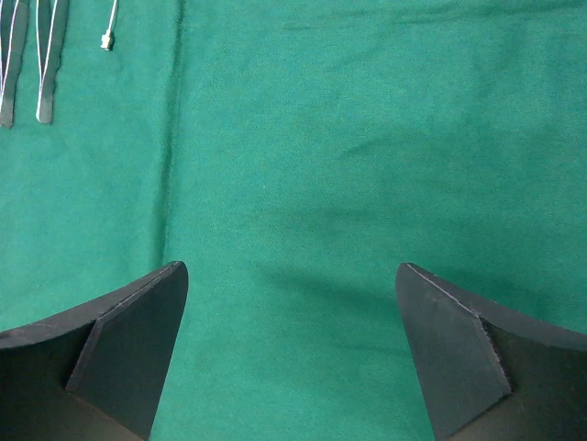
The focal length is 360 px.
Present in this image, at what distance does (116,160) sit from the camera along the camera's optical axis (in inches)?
9.88

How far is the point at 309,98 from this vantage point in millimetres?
211

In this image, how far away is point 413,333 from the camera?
0.417ft

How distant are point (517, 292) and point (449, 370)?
0.370ft

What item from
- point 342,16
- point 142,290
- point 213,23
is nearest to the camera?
point 142,290

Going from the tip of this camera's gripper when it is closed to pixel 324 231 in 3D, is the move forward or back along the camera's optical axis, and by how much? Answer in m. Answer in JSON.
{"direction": "forward", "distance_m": 0.062}

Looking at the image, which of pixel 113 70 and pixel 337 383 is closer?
pixel 337 383

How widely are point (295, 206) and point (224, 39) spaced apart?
11.4cm

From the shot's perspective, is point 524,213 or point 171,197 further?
point 171,197

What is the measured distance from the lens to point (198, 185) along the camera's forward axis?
234 mm

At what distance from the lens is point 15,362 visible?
6.0 centimetres

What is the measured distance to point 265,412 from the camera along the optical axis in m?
0.226

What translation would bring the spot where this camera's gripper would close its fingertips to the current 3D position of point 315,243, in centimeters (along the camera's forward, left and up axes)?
(6.4, -1.7, 0.4)

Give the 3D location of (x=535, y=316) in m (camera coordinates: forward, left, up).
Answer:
(0.181, -0.123, -0.049)

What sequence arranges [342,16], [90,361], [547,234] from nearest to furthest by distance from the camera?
[90,361], [547,234], [342,16]

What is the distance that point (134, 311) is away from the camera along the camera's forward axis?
10.2cm

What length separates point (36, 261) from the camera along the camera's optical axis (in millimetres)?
277

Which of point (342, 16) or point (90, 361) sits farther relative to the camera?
point (342, 16)

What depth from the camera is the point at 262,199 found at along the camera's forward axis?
0.727 ft

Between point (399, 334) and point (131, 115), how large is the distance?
0.729ft

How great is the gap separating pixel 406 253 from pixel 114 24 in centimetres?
24.7

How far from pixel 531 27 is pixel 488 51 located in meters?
0.021

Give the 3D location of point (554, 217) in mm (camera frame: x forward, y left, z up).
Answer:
(177, -130, 1)

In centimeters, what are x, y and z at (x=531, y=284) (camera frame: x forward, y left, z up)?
(18.1, -12.1, -3.3)

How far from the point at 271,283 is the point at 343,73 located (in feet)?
0.428

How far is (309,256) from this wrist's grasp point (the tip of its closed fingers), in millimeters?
67

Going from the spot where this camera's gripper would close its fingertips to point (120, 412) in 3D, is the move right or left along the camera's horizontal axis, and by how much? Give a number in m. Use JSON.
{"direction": "left", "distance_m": 0.042}
